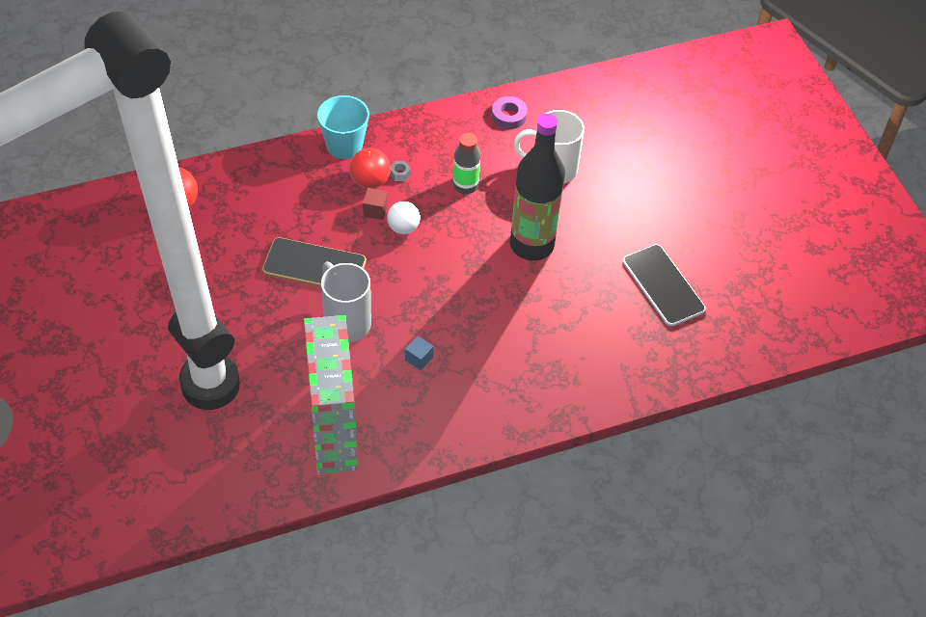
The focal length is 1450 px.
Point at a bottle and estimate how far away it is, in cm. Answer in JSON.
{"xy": [467, 164], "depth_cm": 245.4}
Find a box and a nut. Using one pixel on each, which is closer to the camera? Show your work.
Box: at (331, 393), depth ≈ 203.9 cm
Nut: at (398, 167), depth ≈ 253.7 cm
Comparison: 203.9 < 253.7
Closer: box
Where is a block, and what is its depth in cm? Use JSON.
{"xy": [375, 203], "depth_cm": 245.1}
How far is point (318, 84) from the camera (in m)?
3.654
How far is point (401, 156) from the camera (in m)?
2.562
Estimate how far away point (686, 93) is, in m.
2.680
